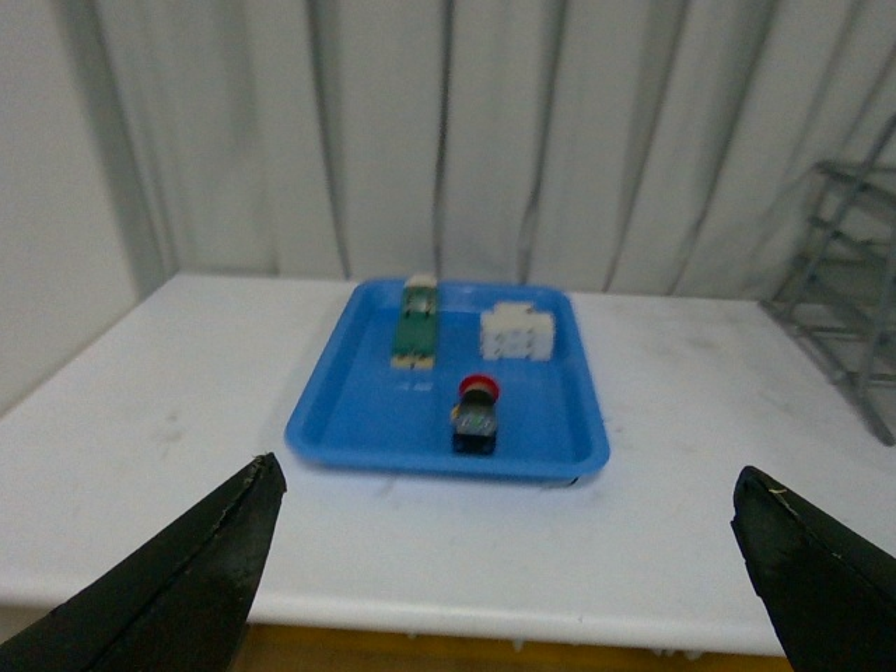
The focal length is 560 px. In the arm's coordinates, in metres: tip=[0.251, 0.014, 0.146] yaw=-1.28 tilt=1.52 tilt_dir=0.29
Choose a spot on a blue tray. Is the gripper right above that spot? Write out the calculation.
Blue tray: at (350, 420)
Spot straight below the gripper: below the picture
Gap right in the picture ≈ -0.082 m
Gap up in the picture ≈ 0.322 m
Picture right, in the arm's axes = (cos(yaw), sin(yaw)) = (cos(-1.28), sin(-1.28)) = (0.287, -0.958)
Picture up, in the arm's axes = (-sin(yaw), cos(yaw)) = (0.958, 0.287)
Move = gap right · picture right + gap up · picture up = -0.082 · (0.287, -0.958) + 0.322 · (0.958, 0.287) = (0.285, 0.171) m
New position = tip + move = (0.251, 0.014) + (0.285, 0.171) = (0.536, 0.185) m
Length of the move = √(0.285² + 0.171²) = 0.332 m
Lined up (within 0.02 m)? 0.332 ≥ 0.02, so no
